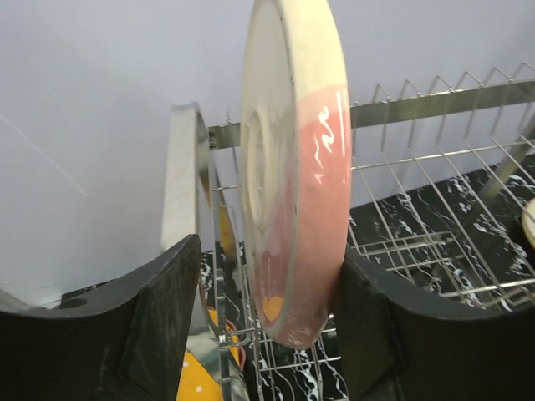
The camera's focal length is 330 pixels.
Q: Are my finger tips less than 30 mm off from the cream round plate seen at (296, 127)? (yes/no)
A: No
